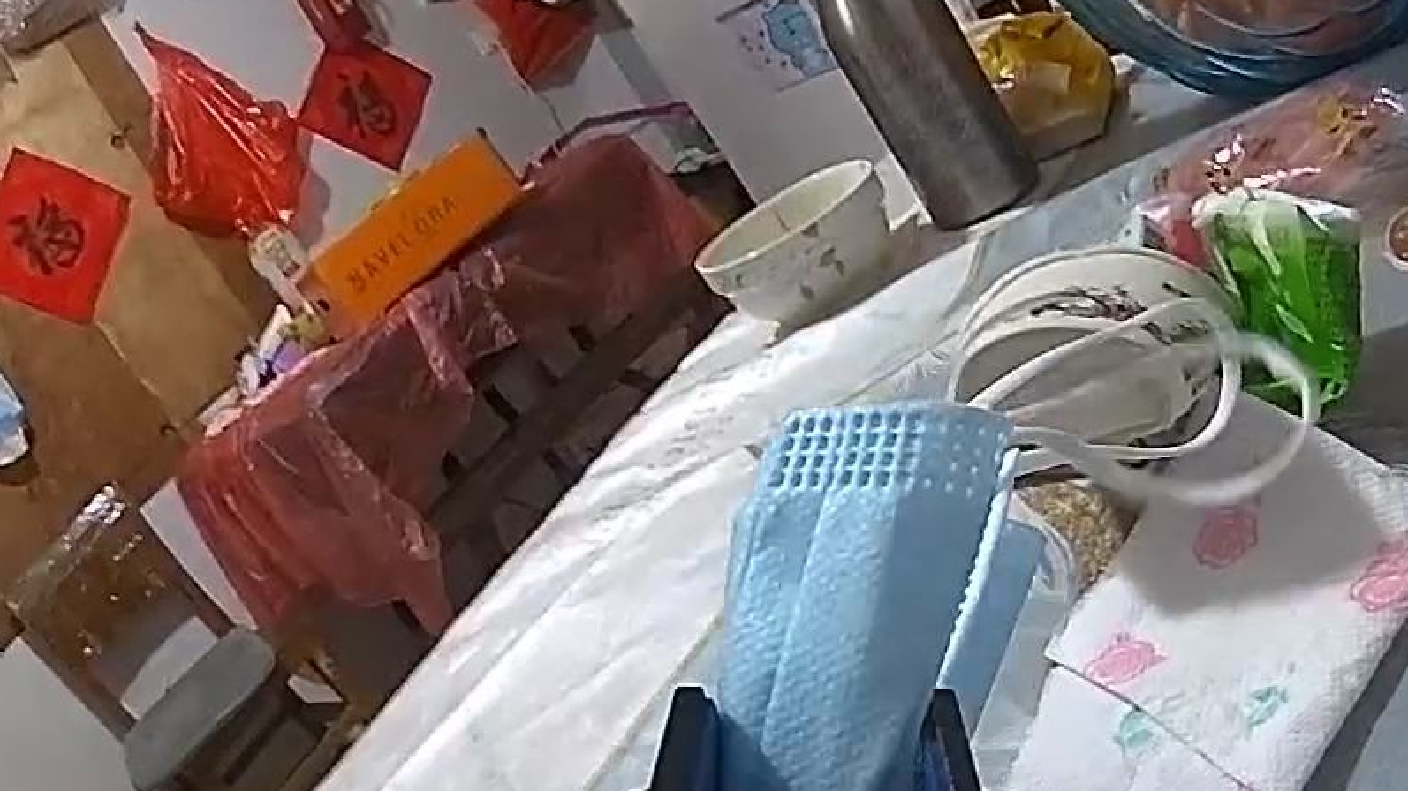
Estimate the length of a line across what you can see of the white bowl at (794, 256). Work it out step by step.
Actual size ≈ 10.1 cm
Edges: (728, 301), (881, 196)
Size in pixels = √((881 - 728)² + (301 - 196)²) = 186 px
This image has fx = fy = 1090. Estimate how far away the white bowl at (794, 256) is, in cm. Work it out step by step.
Distance = focal length × actual size / size in pixels = 1090 × 10.1 / 186 = 59.2 cm
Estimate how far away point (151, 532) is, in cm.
203.4
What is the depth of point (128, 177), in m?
2.111
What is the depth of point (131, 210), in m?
2.117
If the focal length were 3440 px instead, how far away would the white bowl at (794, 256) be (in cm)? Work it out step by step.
Distance = focal length × actual size / size in pixels = 3440 × 10.1 / 186 = 186.8 cm
